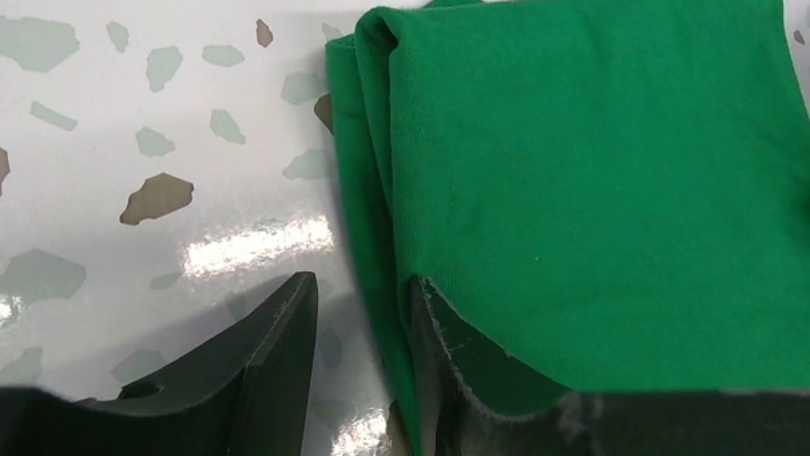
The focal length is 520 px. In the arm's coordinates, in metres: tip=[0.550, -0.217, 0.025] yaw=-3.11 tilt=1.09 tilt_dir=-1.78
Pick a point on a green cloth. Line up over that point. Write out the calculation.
Green cloth: at (586, 161)
Spot straight below the gripper: (347, 285)
Gap right in the picture ≈ 0.086 m
Gap up in the picture ≈ 0.045 m
Picture right, in the arm's axes = (cos(yaw), sin(yaw)) = (cos(-3.11), sin(-3.11)) = (-1.000, -0.032)
Picture up, in the arm's axes = (-sin(yaw), cos(yaw)) = (0.032, -1.000)
Move = gap right × picture right + gap up × picture up = 0.086 × (-1.000, -0.032) + 0.045 × (0.032, -1.000) = (-0.085, -0.048) m
Target = tip + move = (0.550, -0.217) + (-0.085, -0.048) = (0.465, -0.265) m
Distance to move = √((-0.085)² + (-0.048)²) = 0.098 m
Already lined up (within 0.02 m)? 0.098 ≥ 0.02, so no
